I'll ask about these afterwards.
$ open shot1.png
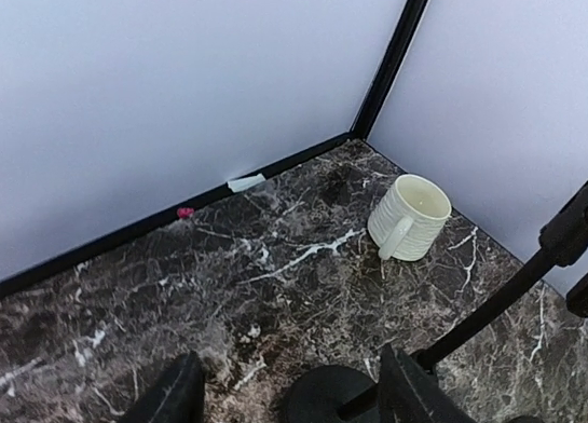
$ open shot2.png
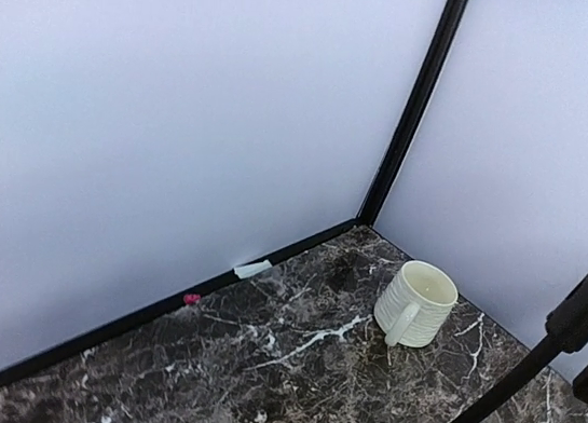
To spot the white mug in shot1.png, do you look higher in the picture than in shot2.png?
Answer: yes
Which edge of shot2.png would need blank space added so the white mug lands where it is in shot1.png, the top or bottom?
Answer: bottom
